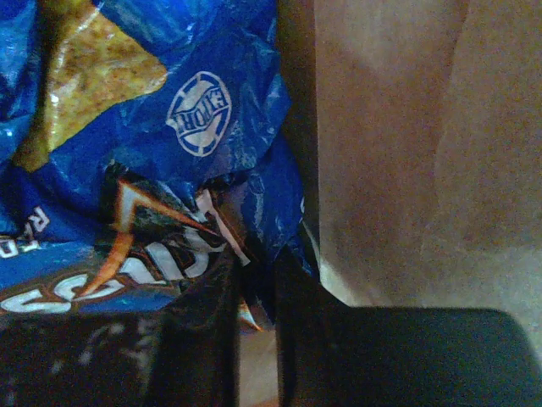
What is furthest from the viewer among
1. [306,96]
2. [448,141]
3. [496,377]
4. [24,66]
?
[306,96]

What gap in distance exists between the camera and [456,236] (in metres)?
0.073

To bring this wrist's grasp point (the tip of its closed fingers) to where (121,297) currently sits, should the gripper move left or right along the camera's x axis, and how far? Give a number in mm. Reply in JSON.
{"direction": "left", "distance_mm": 46}

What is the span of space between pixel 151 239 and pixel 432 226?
0.084 metres

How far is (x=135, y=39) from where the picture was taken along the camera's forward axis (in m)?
0.094

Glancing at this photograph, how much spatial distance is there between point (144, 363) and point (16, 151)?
94mm

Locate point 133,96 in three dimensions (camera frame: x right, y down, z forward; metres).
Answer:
(-0.041, -0.033, 0.098)

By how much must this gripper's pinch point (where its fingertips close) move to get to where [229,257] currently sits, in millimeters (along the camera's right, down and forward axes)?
(-11, -3, -34)

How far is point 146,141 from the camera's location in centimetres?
10.2

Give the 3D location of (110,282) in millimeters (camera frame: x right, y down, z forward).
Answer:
(-52, 25, 107)

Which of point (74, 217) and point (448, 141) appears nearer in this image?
point (448, 141)

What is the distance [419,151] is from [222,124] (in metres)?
0.057

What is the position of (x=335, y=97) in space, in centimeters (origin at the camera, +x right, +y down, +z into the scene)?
(1.9, -3.2, 9.8)

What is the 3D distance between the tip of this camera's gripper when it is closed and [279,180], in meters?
0.050

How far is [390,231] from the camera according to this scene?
9.5 cm

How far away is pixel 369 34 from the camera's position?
0.077 meters

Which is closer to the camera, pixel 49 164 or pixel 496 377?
pixel 496 377

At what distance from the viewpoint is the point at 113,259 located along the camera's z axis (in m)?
0.106

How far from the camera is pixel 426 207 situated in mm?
79

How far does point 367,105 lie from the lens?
8.7 centimetres

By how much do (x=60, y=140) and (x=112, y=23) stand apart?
0.037 meters

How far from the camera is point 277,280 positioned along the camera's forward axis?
4.06 inches

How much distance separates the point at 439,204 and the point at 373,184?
0.91 inches

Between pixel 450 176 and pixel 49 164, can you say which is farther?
pixel 49 164

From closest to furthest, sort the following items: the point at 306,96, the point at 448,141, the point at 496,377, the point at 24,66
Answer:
the point at 496,377, the point at 448,141, the point at 24,66, the point at 306,96

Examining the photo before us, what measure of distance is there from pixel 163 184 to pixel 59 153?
0.032m
